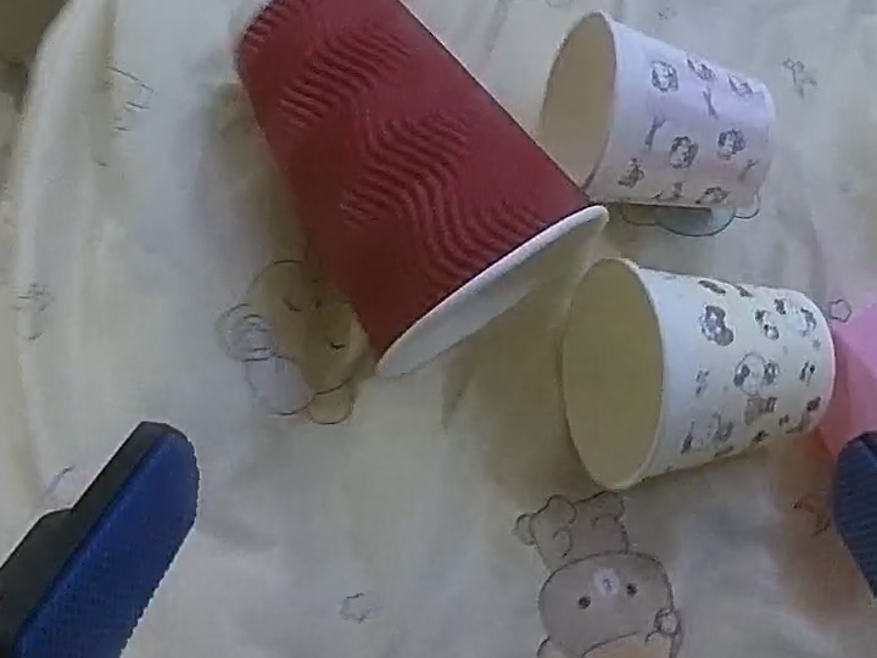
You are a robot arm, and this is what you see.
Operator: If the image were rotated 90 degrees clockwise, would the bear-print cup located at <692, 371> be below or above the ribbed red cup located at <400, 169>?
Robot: below
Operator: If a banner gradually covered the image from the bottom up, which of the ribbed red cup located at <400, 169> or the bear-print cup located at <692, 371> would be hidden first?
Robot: the bear-print cup
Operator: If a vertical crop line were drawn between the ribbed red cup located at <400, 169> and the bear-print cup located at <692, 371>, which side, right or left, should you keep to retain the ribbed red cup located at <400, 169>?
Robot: left
